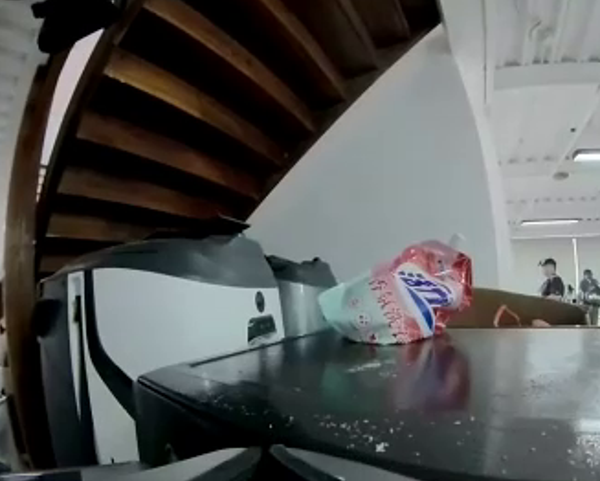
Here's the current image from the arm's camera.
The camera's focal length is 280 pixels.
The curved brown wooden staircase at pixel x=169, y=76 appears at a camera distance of 1.15 meters.
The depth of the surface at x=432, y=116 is 1.62 meters.
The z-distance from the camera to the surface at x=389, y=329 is 0.40 meters.
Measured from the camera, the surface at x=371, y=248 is 1.68 meters away.
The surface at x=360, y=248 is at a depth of 1.71 meters.
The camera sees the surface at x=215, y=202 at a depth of 1.94 meters.
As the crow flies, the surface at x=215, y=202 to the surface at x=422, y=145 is 1.38 meters.
